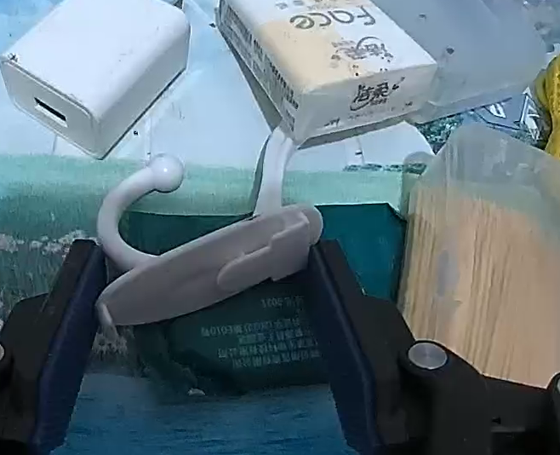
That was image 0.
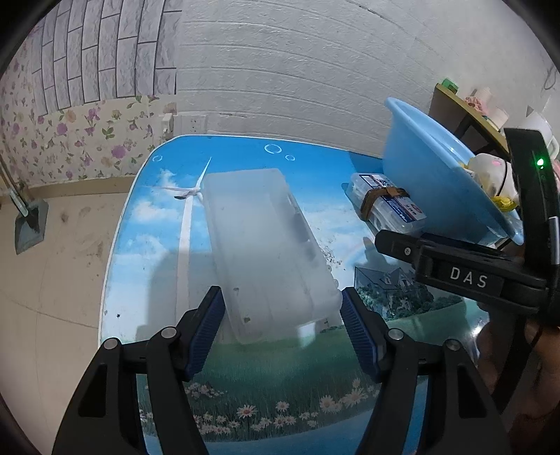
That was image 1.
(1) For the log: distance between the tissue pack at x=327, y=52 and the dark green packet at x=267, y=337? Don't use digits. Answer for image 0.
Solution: eight centimetres
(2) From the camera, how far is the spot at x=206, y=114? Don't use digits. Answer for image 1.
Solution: fifty-eight centimetres
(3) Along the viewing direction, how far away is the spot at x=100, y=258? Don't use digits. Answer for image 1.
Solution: fifty-nine centimetres
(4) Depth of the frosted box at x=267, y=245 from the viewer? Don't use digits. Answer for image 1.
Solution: twelve centimetres
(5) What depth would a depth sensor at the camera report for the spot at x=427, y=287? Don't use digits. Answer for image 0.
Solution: fourteen centimetres
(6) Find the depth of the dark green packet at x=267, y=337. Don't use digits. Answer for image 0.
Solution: twelve centimetres
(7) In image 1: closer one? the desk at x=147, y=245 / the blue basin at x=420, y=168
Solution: the desk
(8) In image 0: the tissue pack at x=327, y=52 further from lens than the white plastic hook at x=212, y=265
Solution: yes
